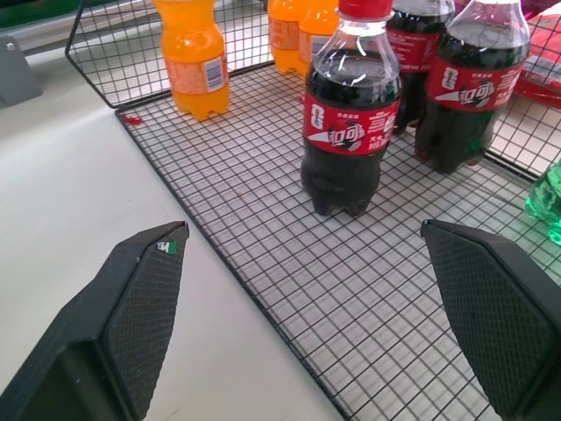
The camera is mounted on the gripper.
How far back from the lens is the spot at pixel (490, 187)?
306 mm.
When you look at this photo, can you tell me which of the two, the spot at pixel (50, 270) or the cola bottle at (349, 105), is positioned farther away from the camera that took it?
The spot at pixel (50, 270).
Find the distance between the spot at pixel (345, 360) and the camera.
204 mm.
